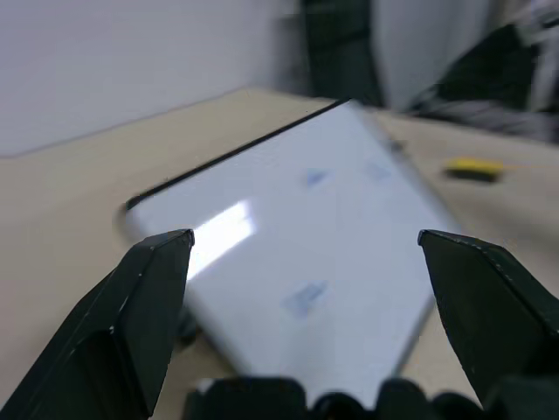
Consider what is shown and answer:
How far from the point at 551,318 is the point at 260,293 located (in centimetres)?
17.8

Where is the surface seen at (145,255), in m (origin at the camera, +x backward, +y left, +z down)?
(-0.074, 0.029, 0.010)

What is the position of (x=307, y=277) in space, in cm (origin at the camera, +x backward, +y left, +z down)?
(-24.7, -2.1, 4.7)

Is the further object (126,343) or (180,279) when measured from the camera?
(180,279)

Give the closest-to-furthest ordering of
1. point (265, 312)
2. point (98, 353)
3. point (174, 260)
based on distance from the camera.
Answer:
point (98, 353), point (174, 260), point (265, 312)

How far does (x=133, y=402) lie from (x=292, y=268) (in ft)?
0.597

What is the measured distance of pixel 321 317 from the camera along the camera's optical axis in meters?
0.238

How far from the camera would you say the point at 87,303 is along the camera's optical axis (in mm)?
63

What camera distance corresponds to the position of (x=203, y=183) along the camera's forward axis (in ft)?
0.782

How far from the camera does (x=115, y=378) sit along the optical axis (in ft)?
0.206

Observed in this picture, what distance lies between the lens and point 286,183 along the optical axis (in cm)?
27.7

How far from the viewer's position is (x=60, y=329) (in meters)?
0.060

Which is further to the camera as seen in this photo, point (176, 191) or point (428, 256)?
point (176, 191)

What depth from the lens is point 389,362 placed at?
24.6 cm

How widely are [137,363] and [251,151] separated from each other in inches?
8.72

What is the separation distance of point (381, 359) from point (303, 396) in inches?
8.34

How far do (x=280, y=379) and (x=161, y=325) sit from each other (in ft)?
0.103

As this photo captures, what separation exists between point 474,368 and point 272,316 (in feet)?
0.504

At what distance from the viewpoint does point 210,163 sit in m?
0.248

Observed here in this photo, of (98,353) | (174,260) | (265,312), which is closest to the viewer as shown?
(98,353)

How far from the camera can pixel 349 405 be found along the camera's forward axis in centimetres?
6.3

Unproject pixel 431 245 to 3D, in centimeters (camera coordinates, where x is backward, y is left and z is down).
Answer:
(-9.9, -4.4, 1.0)
